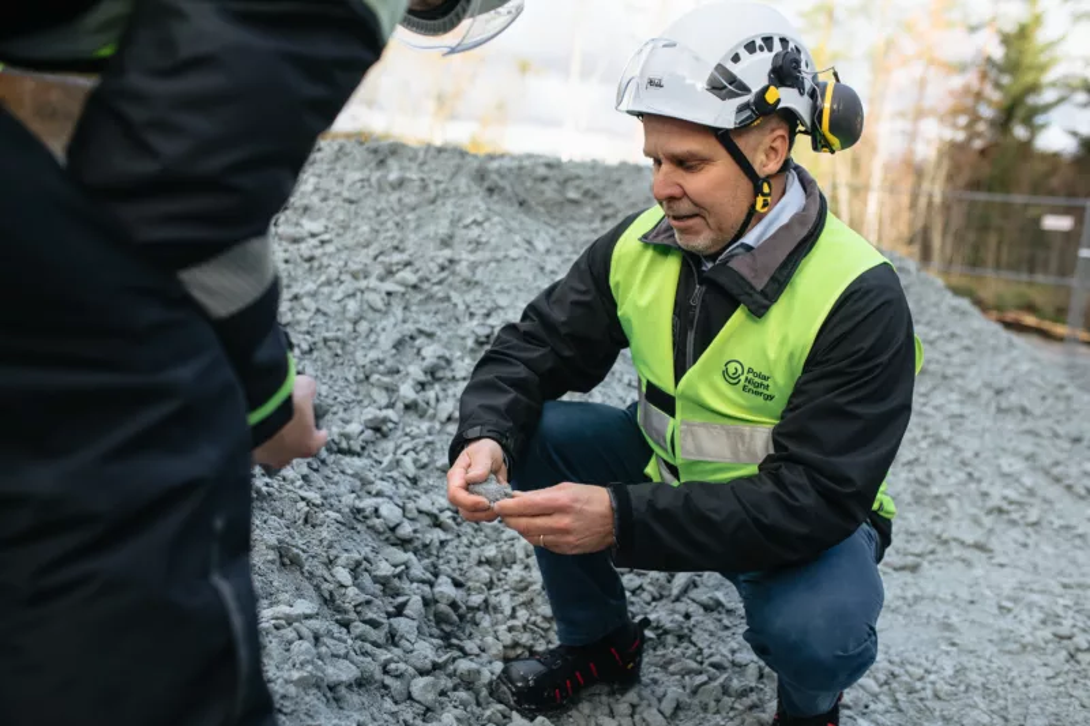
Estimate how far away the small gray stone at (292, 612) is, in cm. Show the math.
Opposite edges: (261, 620), (316, 605)
True size ≈ 16.0 cm
Size in the image = sqrt((316 - 261)^2 + (620 - 605)^2) = 57 px
Focal length ≈ 960 px
Depth = focal length * true size / size in the image = 960 * 16.0 / 57 = 269.5 cm
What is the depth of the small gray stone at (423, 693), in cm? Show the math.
Opposite edges: (408, 688), (441, 688)
True size ≈ 9.5 cm
Size in the image = 441 - 408 = 33 px
Depth = focal length * true size / size in the image = 960 * 9.5 / 33 = 276.4 cm
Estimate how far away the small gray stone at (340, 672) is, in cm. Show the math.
Opposite edges: (324, 673), (360, 673)
True size ≈ 9.9 cm
Size in the image = 360 - 324 = 36 px
Depth = focal length * true size / size in the image = 960 * 9.9 / 36 = 264.0 cm
